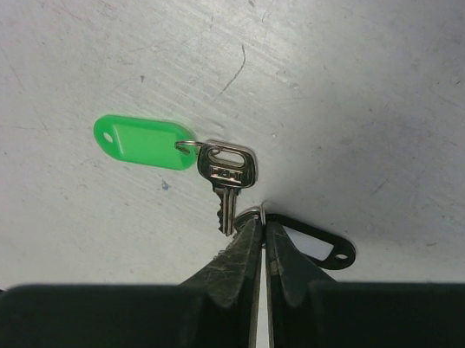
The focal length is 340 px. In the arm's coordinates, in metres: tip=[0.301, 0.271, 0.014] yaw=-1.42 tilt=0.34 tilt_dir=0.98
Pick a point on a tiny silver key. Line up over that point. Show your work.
Tiny silver key: at (229, 176)
Where the gripper would land: (268, 213)
Offset right in the picture ~ -0.017 m
Offset up in the picture ~ 0.020 m
Picture right, in the arm's axes = (cos(yaw), sin(yaw)) = (cos(-1.42), sin(-1.42)) = (0.150, -0.989)
Picture up, in the arm's axes = (-sin(yaw), cos(yaw)) = (0.989, 0.150)
Move = offset right * picture right + offset up * picture up = -0.017 * (0.150, -0.989) + 0.020 * (0.989, 0.150) = (0.017, 0.020) m
Target = tip + move = (0.301, 0.271) + (0.017, 0.020) = (0.318, 0.291) m
Distance to move = sqrt(0.017**2 + 0.020**2) = 0.026 m
Lined up before the move (within 0.02 m)? 0.026 >= 0.02, so no
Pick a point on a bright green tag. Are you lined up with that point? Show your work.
Bright green tag: at (134, 140)
Where the gripper would land: (268, 213)
Offset right in the picture ~ -0.059 m
Offset up in the picture ~ 0.031 m
Picture right, in the arm's axes = (cos(yaw), sin(yaw)) = (cos(-1.42), sin(-1.42)) = (0.150, -0.989)
Picture up, in the arm's axes = (-sin(yaw), cos(yaw)) = (0.989, 0.150)
Move = offset right * picture right + offset up * picture up = -0.059 * (0.150, -0.989) + 0.031 * (0.989, 0.150) = (0.022, 0.063) m
Target = tip + move = (0.301, 0.271) + (0.022, 0.063) = (0.323, 0.334) m
Distance to move = sqrt(0.022**2 + 0.063**2) = 0.067 m
Lined up (within 0.02 m)? 0.067 >= 0.02, so no
